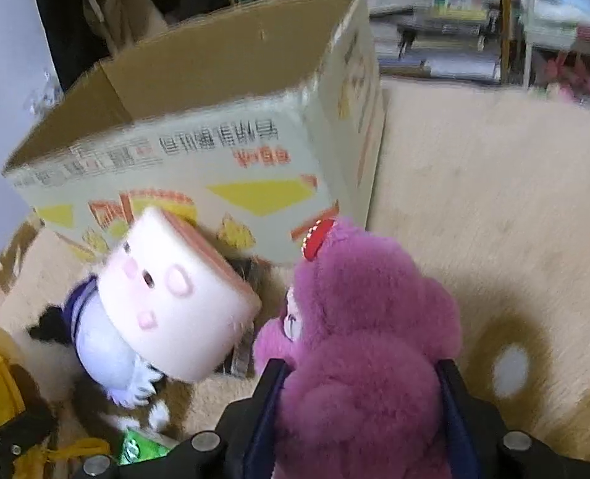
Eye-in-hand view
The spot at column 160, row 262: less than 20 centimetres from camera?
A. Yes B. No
A
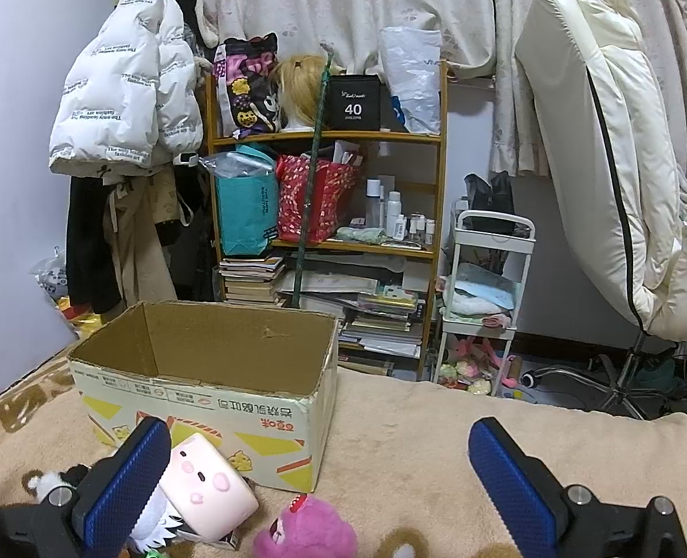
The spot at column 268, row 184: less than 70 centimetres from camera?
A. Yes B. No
B
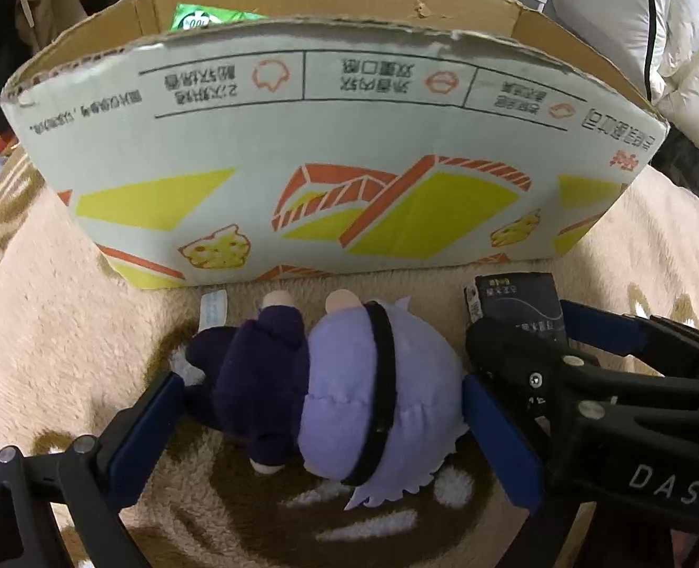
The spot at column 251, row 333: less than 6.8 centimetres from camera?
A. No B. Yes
A
